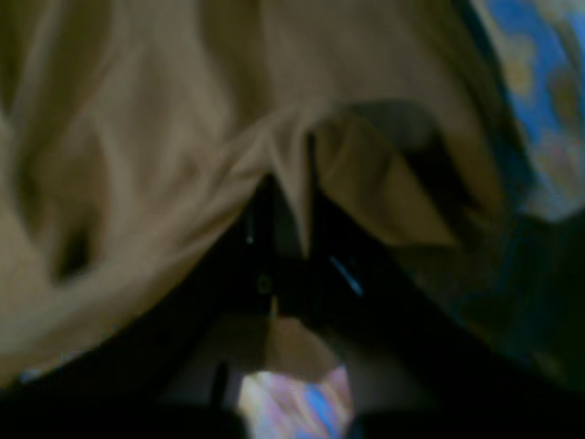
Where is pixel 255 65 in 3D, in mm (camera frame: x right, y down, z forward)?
(-15, -63, 136)

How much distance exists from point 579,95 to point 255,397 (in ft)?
0.682

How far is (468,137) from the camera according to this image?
0.106 metres

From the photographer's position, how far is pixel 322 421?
181mm

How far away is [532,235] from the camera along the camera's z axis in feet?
0.357

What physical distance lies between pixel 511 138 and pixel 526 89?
0.015 meters

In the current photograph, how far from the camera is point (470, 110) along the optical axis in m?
0.104

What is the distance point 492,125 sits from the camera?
10.5cm

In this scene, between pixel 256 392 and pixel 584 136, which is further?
pixel 256 392

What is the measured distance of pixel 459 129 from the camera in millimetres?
106

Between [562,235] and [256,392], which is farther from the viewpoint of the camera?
[256,392]

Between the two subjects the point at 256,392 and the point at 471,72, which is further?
the point at 256,392

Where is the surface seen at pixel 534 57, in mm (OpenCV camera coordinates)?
(71, -48, 97)

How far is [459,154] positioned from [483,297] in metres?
0.051

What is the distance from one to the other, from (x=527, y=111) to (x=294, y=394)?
0.171 meters

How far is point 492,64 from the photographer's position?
0.102 m

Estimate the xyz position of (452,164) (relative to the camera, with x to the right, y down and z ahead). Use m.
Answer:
(0.053, -0.018, 0.110)

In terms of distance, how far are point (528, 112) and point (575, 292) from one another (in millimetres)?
59

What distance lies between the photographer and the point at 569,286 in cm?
10.5

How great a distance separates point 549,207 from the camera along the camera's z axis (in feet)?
0.344

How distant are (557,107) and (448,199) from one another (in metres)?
0.040
